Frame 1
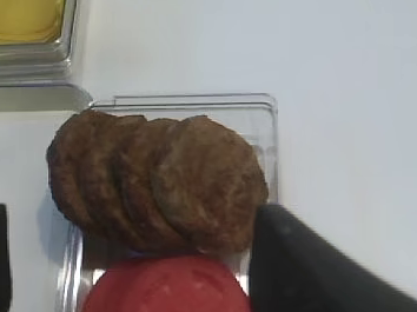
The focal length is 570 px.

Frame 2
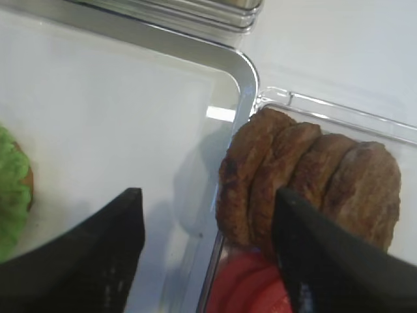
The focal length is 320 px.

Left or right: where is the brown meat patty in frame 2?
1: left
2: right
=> 2
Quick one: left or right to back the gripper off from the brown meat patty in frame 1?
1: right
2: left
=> 1
